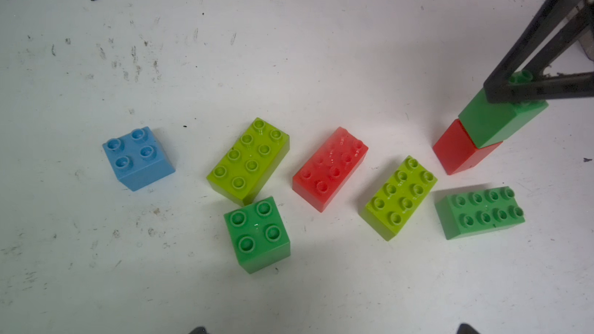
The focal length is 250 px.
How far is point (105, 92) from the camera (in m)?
0.213
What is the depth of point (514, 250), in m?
0.217
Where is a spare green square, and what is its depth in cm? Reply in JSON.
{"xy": [258, 233], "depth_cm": 14.9}
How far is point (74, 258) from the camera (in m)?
0.163
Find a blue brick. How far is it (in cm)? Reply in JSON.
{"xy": [138, 157], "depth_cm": 17.6}
